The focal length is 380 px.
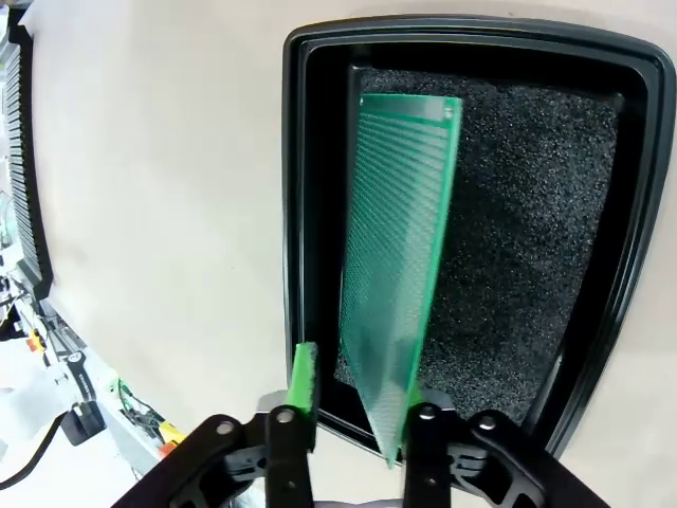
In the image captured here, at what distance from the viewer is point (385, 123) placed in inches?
4.71

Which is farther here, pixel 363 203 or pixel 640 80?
pixel 363 203

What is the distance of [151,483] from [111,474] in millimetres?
3324

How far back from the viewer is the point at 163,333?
1.098 ft

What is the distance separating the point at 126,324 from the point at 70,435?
270.2 centimetres

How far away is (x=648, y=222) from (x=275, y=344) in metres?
0.215

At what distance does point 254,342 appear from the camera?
0.254 m

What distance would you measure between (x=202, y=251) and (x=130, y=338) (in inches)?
8.86

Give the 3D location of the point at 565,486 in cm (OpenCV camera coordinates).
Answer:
(5.5, 5.5, 7.0)

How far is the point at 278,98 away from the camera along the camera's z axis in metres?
0.181

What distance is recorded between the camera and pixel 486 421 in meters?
0.096

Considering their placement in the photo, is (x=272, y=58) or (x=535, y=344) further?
(x=272, y=58)

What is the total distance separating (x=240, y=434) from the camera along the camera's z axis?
0.098m

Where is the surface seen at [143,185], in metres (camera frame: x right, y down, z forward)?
(-0.160, -0.063, 0.278)

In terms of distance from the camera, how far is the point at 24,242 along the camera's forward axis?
0.577 metres

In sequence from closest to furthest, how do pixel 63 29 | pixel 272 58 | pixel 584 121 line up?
pixel 584 121
pixel 272 58
pixel 63 29

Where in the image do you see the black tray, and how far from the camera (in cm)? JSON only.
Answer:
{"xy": [624, 212], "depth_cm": 9.8}

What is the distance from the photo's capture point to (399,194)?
0.108 m
